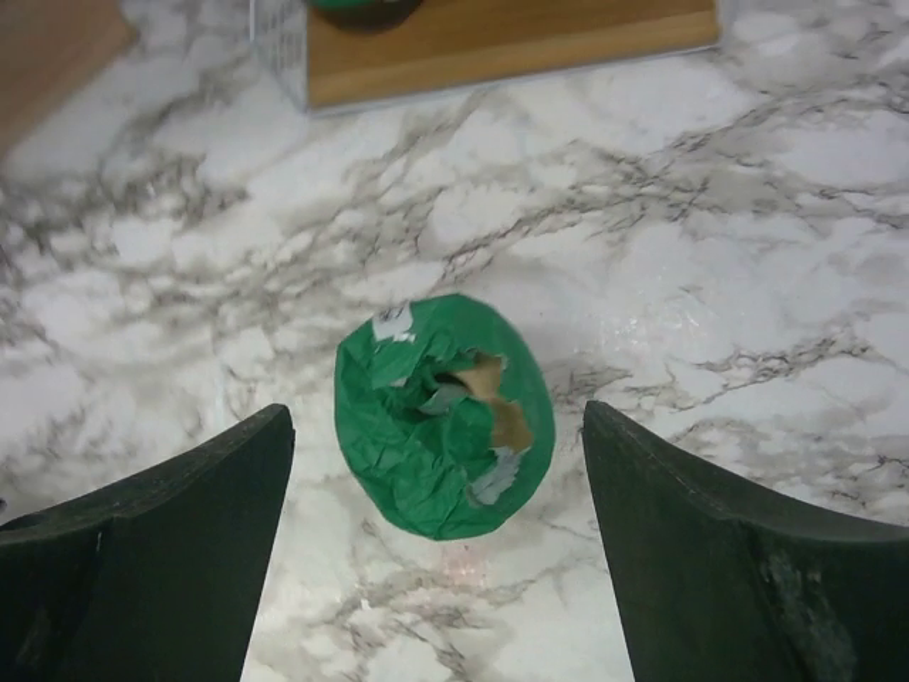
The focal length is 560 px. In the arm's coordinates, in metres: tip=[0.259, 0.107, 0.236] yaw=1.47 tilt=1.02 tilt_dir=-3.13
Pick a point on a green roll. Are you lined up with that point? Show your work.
Green roll: at (446, 425)
Spot straight below the gripper: (482, 418)
Gap right in the picture ≈ -0.015 m
Gap up in the picture ≈ -0.003 m
Picture right, in the arm's axes = (cos(yaw), sin(yaw)) = (cos(1.47), sin(1.47)) = (0.101, 0.995)
Picture up, in the arm's axes = (-sin(yaw), cos(yaw)) = (-0.995, 0.101)
Move = gap right × picture right + gap up × picture up = -0.015 × (0.101, 0.995) + (-0.003) × (-0.995, 0.101) = (0.001, -0.015) m
New position = tip + move = (0.259, 0.107) + (0.001, -0.015) = (0.260, 0.092) m
Distance to move = √(0.001² + (-0.015)²) = 0.015 m
Lined up (within 0.02 m)? 0.015 < 0.02, so yes
